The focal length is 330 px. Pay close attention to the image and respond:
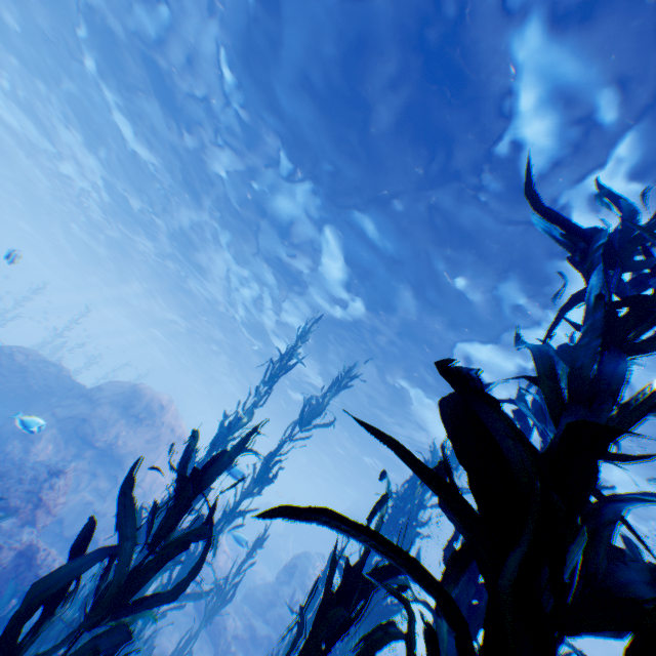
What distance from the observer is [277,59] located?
9.22 m

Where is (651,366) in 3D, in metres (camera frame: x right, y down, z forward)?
(8.86, 1.05, 8.98)

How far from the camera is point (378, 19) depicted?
7.30 metres

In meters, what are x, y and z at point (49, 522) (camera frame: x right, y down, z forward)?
(-7.56, 5.28, 8.91)

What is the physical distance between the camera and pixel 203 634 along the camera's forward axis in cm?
1003

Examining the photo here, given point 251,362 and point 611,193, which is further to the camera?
point 251,362

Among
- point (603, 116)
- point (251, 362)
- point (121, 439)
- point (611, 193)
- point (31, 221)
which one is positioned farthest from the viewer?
point (31, 221)

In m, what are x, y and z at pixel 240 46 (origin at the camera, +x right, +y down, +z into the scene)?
(-2.56, -8.22, 9.58)

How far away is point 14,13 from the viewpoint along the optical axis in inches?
574

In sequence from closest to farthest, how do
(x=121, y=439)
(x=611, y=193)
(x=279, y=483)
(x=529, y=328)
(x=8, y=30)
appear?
(x=611, y=193)
(x=529, y=328)
(x=121, y=439)
(x=8, y=30)
(x=279, y=483)

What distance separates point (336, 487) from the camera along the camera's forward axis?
4178cm

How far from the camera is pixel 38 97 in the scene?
725 inches

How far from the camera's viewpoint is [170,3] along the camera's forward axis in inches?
391

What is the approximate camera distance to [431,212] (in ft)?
31.7

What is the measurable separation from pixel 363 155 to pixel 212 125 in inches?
255

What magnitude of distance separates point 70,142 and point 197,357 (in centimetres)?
2306

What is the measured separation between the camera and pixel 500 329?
1102cm

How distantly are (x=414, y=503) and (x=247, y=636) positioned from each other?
28.3 feet

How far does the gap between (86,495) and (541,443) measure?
1509cm

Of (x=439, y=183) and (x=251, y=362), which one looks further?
(x=251, y=362)

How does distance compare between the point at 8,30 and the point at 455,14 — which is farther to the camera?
the point at 8,30

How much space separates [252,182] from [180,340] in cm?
2841

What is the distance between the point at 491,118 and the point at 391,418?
16.4m
